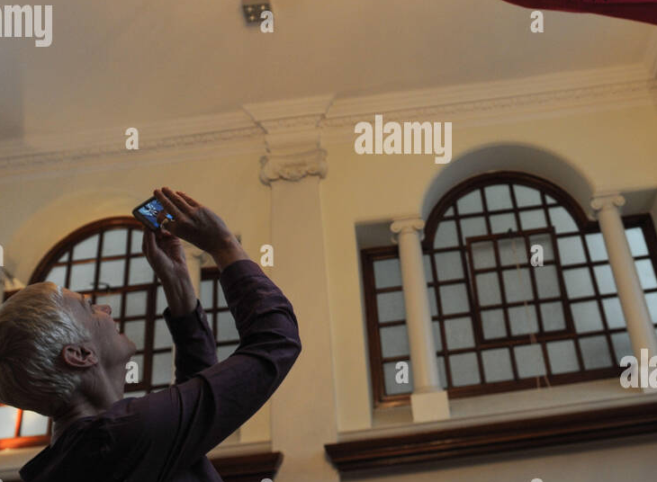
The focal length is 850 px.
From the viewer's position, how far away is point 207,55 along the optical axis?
22.9ft

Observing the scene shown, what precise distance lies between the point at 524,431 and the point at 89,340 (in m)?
4.49

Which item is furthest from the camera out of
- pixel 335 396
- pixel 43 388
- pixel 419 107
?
pixel 419 107

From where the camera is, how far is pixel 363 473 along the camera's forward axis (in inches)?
238

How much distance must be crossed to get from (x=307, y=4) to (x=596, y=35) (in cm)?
244

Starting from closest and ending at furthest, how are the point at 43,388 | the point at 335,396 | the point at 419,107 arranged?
the point at 43,388 → the point at 335,396 → the point at 419,107

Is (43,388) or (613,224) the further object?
(613,224)

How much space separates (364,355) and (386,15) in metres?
2.67

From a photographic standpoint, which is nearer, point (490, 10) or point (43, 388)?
point (43, 388)

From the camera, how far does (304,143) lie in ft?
24.4

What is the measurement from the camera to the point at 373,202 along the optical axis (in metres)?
7.18

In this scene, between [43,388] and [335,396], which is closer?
[43,388]

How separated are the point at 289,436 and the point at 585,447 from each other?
2089 millimetres

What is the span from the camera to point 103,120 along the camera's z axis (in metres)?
7.66

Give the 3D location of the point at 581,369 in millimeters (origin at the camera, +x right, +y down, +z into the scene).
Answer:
(1998, 1013, 6635)

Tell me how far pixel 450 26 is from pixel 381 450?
3.34 meters

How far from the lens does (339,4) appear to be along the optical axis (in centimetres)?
652

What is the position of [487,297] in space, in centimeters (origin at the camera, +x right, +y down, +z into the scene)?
(132, 47, 703)

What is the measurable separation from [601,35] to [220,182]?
3.52 m

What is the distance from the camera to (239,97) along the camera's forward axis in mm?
7477

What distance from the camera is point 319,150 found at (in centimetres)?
737

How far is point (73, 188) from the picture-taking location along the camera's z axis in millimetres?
7741

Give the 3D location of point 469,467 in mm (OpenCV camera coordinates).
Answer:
(990, 1580, 6002)
